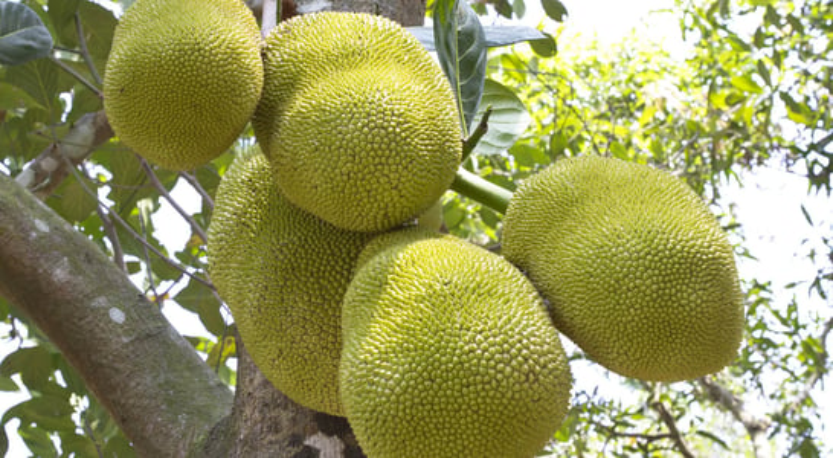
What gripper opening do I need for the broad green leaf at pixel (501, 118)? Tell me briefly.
Around 0.09 metres, I'd say.
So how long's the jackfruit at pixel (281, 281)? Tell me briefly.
That's around 0.29 metres.
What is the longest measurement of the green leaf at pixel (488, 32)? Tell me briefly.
I'd say 0.16 metres.
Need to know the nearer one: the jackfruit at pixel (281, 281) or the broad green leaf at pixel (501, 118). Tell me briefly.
the jackfruit
